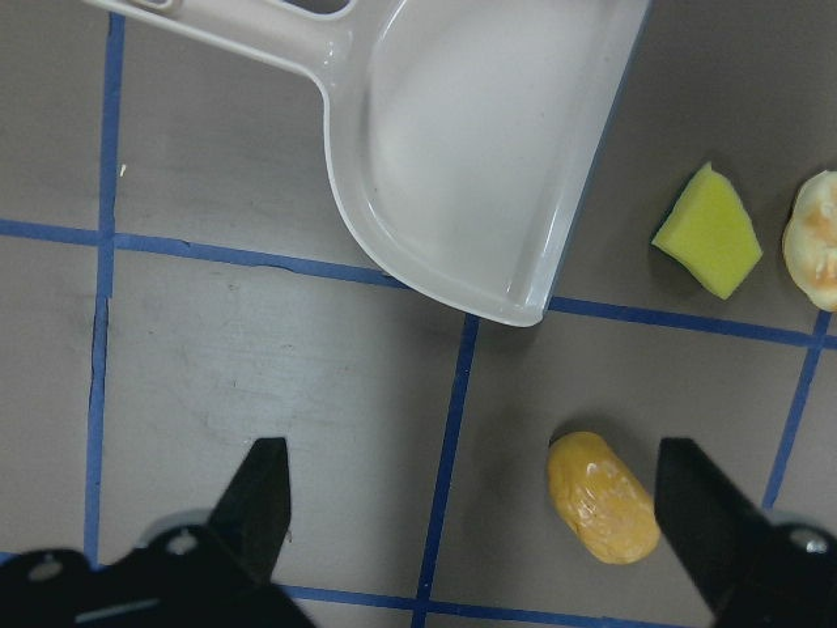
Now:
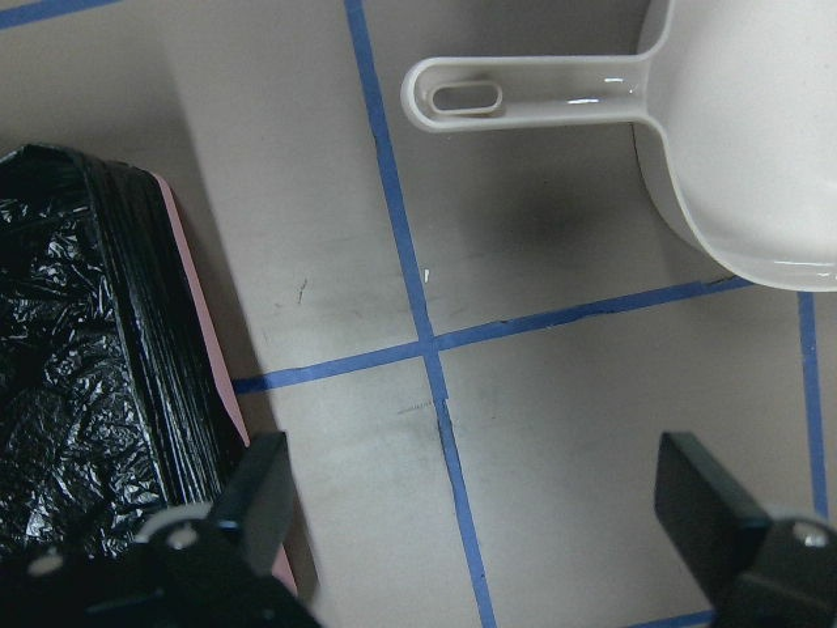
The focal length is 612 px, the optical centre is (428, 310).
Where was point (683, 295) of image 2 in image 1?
[360, 278]
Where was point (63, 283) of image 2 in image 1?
out of view
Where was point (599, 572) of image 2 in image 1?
hidden
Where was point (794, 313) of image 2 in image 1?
[458, 332]
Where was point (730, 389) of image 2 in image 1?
[381, 382]
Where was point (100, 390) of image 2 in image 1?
out of view
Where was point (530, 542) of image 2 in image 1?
[153, 465]
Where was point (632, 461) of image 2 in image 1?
[272, 419]
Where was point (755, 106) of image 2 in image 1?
[469, 128]
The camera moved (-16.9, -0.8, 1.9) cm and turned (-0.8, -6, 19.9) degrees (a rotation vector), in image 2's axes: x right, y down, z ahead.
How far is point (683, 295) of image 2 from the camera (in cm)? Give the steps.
In image 1: (360, 278)
Lens distortion: small
Without the rotation = (360, 278) rotated by (0.8, 6, -19.9) degrees = (415, 284)
Disparity in x = 415 - 683 = -268 px
Pixels from centre = 415 - 428 = -13 px
Depth = (focal length * move right - pixels from centre * move ahead) / disparity = (612 * (-16.9) - (-13) * 1.9) / (-268) = (-10342.8 - (-24.7)) / (-268) = -10318.1 / (-268) = 38.5 cm
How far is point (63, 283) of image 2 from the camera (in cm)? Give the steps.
In image 1: out of view, so can't triangulate
Depth ≈ 36.4 cm
